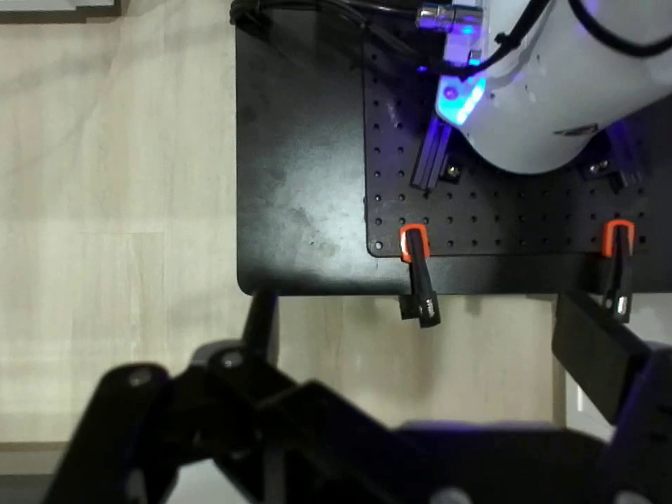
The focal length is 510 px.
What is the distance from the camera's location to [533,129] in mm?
436

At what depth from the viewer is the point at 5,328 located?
1.267 meters

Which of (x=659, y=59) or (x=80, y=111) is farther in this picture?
(x=80, y=111)

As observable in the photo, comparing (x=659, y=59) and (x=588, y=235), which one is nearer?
(x=659, y=59)

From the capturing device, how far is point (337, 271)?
21.85 inches

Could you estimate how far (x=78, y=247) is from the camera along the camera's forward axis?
4.188 feet

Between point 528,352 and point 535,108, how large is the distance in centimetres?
101.3

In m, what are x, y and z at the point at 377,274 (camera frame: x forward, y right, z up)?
(0.555, 0.045, -0.024)

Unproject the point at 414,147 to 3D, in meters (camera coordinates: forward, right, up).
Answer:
(0.551, 0.084, 0.112)

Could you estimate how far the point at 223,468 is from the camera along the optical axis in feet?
0.373

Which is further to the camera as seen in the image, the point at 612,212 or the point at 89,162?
the point at 89,162

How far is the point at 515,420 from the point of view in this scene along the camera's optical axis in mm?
1290

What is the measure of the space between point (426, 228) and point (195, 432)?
1.504ft

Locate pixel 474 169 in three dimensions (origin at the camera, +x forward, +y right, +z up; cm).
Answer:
(55.1, 14.7, 8.7)

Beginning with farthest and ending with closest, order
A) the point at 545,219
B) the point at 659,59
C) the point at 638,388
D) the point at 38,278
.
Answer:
the point at 38,278 > the point at 545,219 > the point at 659,59 > the point at 638,388

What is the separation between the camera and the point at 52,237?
1275 mm

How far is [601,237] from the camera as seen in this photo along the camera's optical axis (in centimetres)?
55.5

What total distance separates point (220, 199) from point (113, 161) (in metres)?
0.289

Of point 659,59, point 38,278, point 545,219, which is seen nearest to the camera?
point 659,59

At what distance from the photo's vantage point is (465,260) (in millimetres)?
556

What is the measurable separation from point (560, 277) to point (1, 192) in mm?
1314

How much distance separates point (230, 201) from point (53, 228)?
17.82 inches

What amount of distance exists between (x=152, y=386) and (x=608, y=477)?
8.1 centimetres
